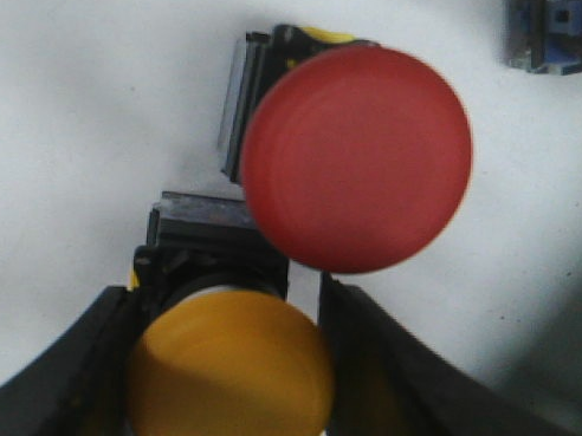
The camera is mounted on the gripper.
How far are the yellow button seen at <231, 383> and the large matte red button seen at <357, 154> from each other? 1.8 inches
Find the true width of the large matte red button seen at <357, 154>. 1.5 inches
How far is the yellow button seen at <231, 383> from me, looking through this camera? 4.1 inches
